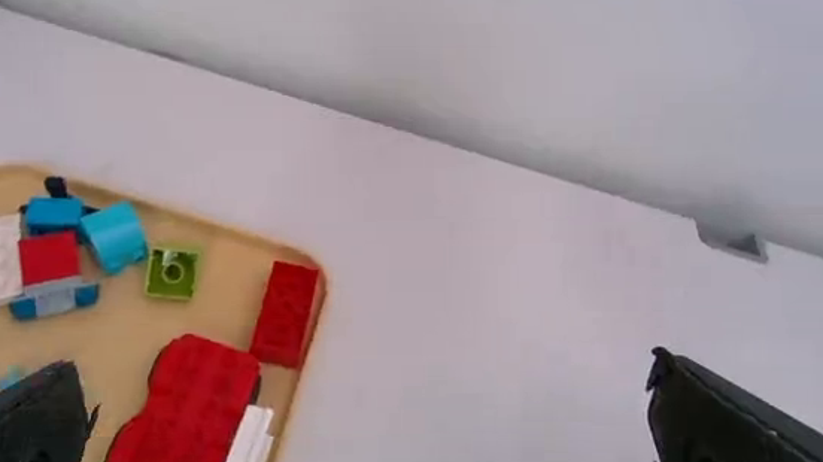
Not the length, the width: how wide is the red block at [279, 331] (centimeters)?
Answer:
Roughly 2.9cm.
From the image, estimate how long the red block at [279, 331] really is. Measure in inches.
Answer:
Roughly 2.6in.
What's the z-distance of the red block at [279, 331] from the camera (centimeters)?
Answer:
Roughly 36.5cm.
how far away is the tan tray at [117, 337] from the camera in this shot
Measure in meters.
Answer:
Roughly 0.362m.
